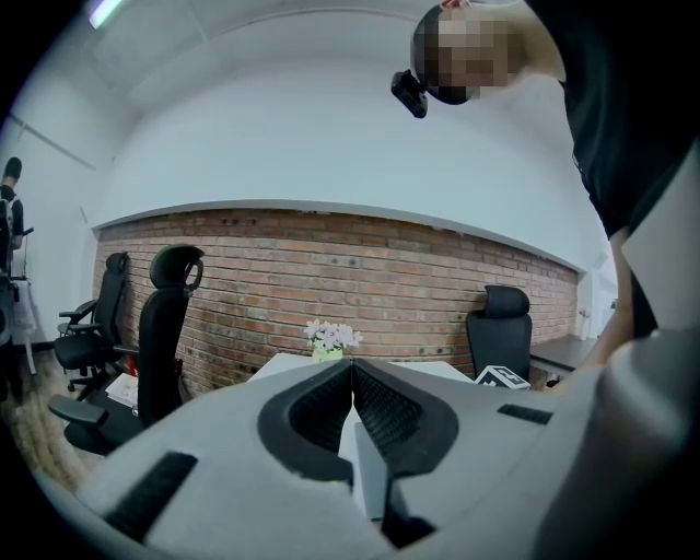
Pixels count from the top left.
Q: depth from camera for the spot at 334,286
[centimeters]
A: 77.5 cm
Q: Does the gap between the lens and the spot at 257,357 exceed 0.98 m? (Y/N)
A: N
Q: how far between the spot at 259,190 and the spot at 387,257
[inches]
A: 27.2 in
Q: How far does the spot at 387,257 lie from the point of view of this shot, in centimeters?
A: 79.9 cm
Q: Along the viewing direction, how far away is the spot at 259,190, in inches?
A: 25.7 in
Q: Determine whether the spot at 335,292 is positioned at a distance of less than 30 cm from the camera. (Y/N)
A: N
